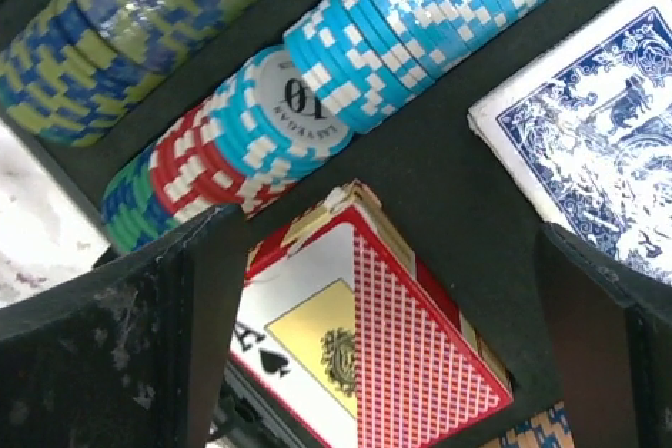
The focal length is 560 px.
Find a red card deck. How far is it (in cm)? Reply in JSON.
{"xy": [348, 330], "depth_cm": 18.0}
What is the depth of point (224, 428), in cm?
24.1
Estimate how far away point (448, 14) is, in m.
0.149
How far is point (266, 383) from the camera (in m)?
0.187
